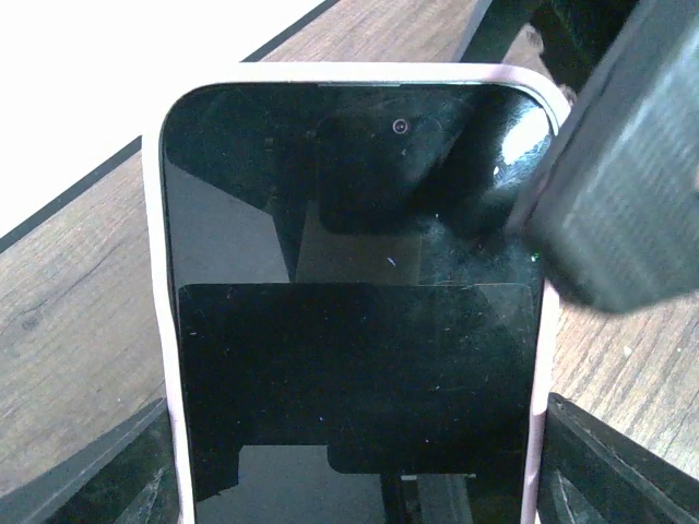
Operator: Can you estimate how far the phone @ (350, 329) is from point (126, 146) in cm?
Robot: 50 cm
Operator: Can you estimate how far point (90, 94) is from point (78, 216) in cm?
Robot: 13 cm
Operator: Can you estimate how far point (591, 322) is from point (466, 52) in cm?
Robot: 28 cm
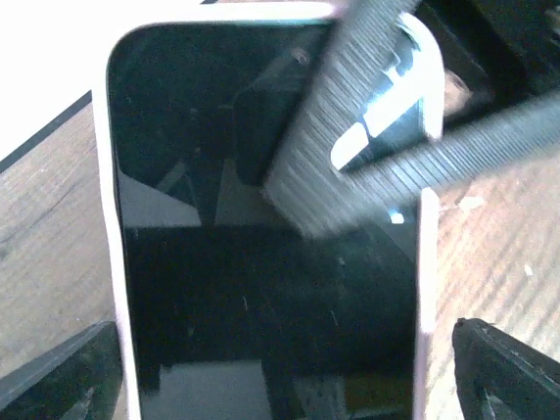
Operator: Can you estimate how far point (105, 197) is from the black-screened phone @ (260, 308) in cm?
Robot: 4 cm
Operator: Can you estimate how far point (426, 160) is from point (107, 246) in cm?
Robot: 35 cm
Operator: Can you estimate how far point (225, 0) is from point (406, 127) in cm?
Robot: 52 cm
